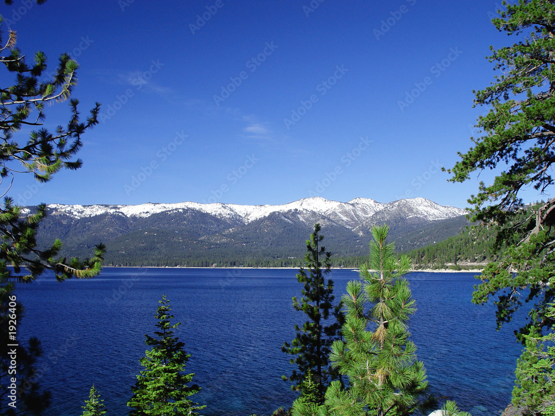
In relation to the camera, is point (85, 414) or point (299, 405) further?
point (85, 414)

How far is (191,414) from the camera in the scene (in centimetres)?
1781

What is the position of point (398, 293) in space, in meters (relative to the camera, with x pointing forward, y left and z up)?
(7.41, -2.46, -1.73)

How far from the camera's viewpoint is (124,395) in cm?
3094

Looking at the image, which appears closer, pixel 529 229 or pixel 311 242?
pixel 529 229

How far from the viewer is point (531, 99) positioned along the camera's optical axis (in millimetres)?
10977

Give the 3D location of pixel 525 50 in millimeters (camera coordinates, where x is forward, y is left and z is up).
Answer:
(11555, -7843, 4980)

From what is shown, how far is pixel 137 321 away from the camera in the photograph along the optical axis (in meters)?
63.3

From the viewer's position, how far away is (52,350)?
4434 centimetres

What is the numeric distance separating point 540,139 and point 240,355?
39.0 metres

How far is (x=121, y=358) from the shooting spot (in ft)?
135

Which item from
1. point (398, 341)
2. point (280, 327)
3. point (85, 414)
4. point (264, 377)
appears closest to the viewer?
point (398, 341)

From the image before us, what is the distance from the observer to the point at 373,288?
300 inches

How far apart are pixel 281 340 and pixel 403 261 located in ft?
146

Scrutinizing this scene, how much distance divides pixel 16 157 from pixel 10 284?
2504mm

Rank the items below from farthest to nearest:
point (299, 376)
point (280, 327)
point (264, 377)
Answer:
point (280, 327) > point (264, 377) > point (299, 376)

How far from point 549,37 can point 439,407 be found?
24.5m

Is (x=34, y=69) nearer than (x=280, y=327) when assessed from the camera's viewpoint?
Yes

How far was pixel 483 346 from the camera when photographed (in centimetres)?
4488

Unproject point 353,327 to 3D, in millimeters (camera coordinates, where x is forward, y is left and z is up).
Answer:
(7832, -1637, -2566)

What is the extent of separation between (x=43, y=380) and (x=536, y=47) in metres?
43.1

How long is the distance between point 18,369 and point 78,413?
87.0 ft

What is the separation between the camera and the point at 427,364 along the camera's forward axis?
37.5 meters
